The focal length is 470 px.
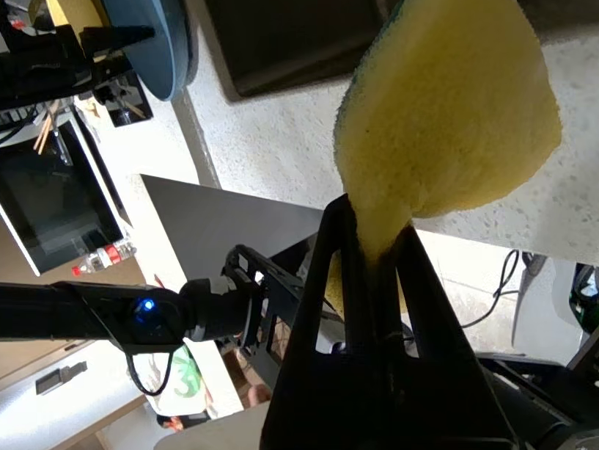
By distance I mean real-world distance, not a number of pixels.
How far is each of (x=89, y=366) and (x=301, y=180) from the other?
10.316 ft

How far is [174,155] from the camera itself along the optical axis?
706 millimetres

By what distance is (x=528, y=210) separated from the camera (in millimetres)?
221

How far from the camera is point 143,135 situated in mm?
813

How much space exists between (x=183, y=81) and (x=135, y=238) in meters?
1.031

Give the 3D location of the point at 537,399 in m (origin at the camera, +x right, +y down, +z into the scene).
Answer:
(0.273, 0.200, 0.524)

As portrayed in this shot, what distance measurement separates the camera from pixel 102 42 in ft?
1.779

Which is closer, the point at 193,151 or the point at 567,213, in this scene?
the point at 567,213

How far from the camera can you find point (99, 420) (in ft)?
9.488

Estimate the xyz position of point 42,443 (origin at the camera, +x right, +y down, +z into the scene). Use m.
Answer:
(-1.475, 1.251, 2.734)

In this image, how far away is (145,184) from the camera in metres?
1.168

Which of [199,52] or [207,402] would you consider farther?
[207,402]

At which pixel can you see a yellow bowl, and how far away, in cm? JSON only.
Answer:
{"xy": [67, 6], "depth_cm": 69.2}

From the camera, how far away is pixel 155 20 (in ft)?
1.708

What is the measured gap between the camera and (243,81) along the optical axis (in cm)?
48.1

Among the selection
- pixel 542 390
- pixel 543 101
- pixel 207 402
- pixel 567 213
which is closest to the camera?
pixel 543 101

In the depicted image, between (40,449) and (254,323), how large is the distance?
2.746 m

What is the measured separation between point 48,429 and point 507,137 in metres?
3.312
